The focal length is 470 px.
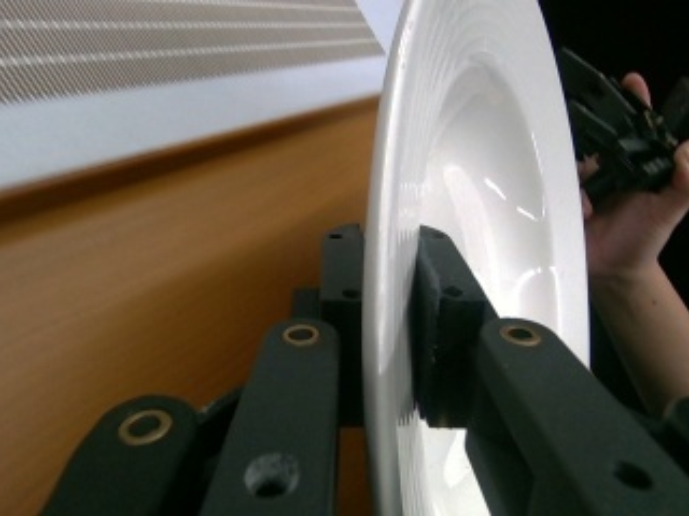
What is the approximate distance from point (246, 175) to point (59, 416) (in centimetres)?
10.7

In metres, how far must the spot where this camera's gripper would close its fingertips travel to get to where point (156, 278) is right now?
0.071

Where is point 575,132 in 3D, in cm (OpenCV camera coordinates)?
(17.7, -9.7, 36.1)

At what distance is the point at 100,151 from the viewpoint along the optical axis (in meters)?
0.148

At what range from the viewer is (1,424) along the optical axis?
0.100 m

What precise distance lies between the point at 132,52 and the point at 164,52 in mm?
15

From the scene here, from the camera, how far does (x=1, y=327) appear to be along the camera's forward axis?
107 millimetres

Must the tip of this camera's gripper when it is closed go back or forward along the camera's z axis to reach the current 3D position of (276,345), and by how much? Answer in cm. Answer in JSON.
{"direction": "back", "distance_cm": 3.9}

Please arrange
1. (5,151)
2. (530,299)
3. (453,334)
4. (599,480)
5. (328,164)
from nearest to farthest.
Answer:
(599,480) → (453,334) → (5,151) → (530,299) → (328,164)

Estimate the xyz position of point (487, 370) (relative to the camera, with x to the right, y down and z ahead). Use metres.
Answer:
(0.021, 0.017, 0.071)

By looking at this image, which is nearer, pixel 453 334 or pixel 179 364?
pixel 453 334

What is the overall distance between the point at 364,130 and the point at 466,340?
0.677ft

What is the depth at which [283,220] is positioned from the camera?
0.191 m

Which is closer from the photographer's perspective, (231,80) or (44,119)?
(44,119)

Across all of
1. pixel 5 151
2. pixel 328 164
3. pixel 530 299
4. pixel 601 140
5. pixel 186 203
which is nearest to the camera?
pixel 5 151

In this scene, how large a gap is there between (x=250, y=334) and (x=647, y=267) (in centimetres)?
41.3

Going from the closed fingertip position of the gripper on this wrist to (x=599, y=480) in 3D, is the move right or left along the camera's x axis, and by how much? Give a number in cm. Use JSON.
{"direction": "right", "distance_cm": 1.9}

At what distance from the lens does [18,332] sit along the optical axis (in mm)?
109

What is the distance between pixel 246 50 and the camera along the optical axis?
8.83 inches

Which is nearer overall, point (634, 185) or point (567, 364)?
point (567, 364)

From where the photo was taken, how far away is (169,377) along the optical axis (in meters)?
0.132

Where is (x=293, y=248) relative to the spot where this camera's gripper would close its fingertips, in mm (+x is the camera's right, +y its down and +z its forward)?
(-28, -6, 77)

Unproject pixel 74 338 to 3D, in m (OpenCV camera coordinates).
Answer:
(-0.069, 0.021, 0.117)

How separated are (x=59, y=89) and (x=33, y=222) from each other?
0.052 metres

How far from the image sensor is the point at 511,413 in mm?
63

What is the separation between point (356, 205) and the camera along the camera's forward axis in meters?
0.232

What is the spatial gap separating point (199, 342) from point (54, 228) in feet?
0.168
